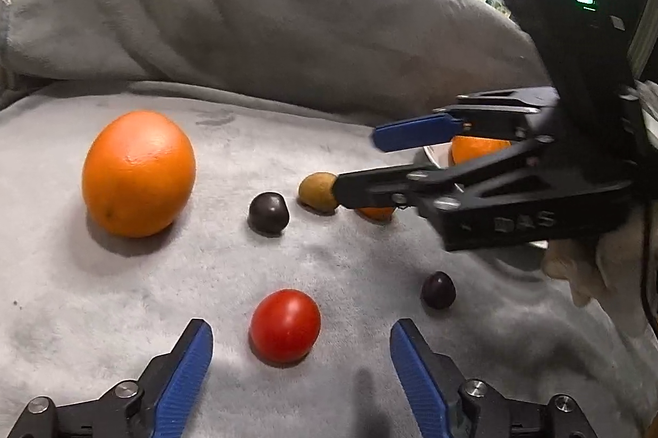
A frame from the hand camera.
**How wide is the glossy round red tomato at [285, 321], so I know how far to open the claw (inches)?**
roughly 1.2 in

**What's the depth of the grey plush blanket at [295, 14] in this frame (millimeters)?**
roughly 239 mm

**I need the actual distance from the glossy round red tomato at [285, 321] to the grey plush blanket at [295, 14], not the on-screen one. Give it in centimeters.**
roughly 25.6 cm

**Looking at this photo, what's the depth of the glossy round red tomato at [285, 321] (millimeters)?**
roughly 130 mm

